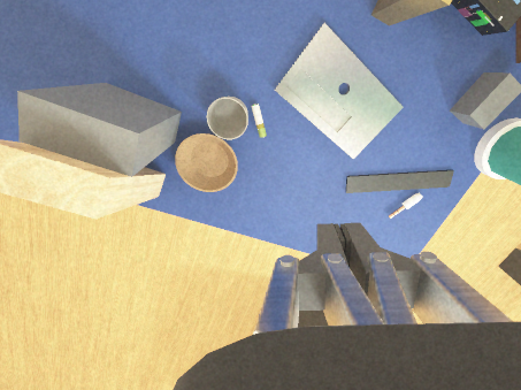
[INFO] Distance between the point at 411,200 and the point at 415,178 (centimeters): 3.6
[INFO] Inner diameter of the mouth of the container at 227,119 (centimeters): 4.8
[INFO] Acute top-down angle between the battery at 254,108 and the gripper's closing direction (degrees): 79
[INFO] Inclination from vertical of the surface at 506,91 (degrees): 90
